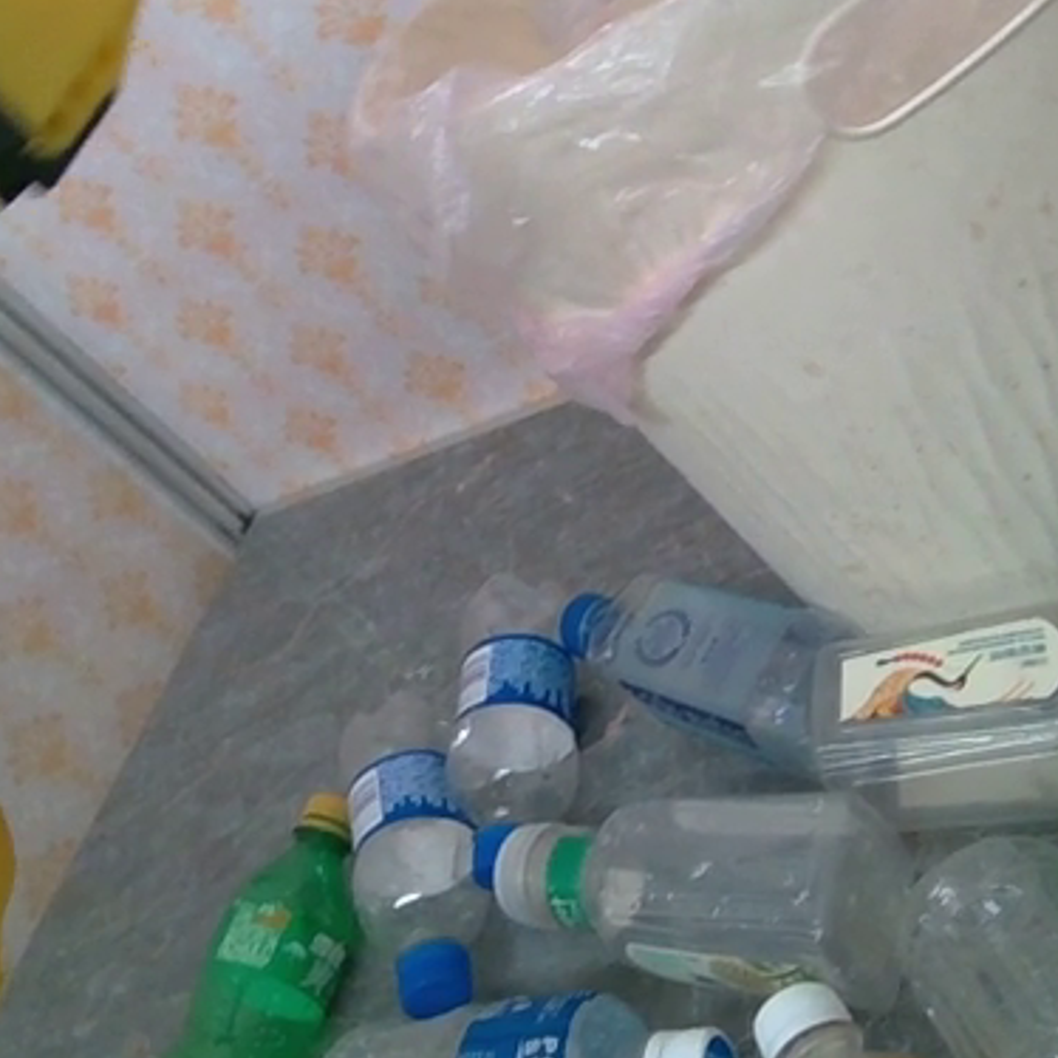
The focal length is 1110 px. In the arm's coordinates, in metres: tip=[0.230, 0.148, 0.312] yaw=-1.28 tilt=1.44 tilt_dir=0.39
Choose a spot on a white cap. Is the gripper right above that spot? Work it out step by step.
White cap: pixel (793, 1011)
Spot straight below the gripper: below the image
Gap right in the image ≈ -0.097 m
Gap up in the image ≈ 0.120 m
Image right, in the arm's axes = (cos(yaw), sin(yaw)) = (cos(-1.28), sin(-1.28)) = (0.287, -0.958)
Image up, in the arm's axes = (-sin(yaw), cos(yaw)) = (0.958, 0.287)
Move = gap right · image right + gap up · image up = -0.097 · (0.287, -0.958) + 0.120 · (0.958, 0.287) = (0.087, 0.127) m
Goal = tip + move = (0.230, 0.148) + (0.087, 0.127) = (0.317, 0.275) m
Distance to move = √(0.087² + 0.127²) = 0.154 m
Lined up (within 0.02 m)? 0.154 ≥ 0.02, so no
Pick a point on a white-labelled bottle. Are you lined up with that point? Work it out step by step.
White-labelled bottle: pixel (516, 756)
Spot straight below the gripper: below the image
Gap right in the image ≈ -0.209 m
Gap up in the image ≈ 0.268 m
Image right, in the arm's axes = (cos(yaw), sin(yaw)) = (cos(-1.28), sin(-1.28)) = (0.287, -0.958)
Image up, in the arm's axes = (-sin(yaw), cos(yaw)) = (0.958, 0.287)
Move = gap right · image right + gap up · image up = -0.209 · (0.287, -0.958) + 0.268 · (0.958, 0.287) = (0.197, 0.277) m
Goal = tip + move = (0.230, 0.148) + (0.197, 0.277) = (0.427, 0.425) m
Distance to move = √(0.197² + 0.277²) = 0.340 m
Lined up (within 0.02 m)? 0.340 ≥ 0.02, so no
